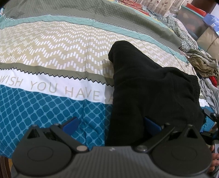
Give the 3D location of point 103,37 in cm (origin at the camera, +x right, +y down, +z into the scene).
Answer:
(-2.7, -18.9, 30.1)

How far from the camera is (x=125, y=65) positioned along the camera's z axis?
0.163 meters

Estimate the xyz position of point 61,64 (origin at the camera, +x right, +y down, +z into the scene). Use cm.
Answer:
(-9.9, -5.7, 17.6)

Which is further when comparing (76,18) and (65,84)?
(76,18)

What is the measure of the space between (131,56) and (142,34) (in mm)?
375

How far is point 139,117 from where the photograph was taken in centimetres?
12.6

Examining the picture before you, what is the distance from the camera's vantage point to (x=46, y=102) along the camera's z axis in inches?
5.01

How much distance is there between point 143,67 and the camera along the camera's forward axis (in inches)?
6.28

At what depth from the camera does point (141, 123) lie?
12.2 cm

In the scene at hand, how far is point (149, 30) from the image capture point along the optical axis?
524 mm

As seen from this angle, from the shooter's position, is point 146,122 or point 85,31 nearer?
point 146,122

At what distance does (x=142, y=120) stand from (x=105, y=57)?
0.177 meters

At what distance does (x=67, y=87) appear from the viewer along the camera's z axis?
0.517 feet

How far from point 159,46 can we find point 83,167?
55.0cm

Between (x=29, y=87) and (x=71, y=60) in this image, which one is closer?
(x=29, y=87)

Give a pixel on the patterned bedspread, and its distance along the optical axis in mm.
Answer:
(55, 57), 179 mm

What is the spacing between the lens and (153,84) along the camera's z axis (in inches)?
5.66
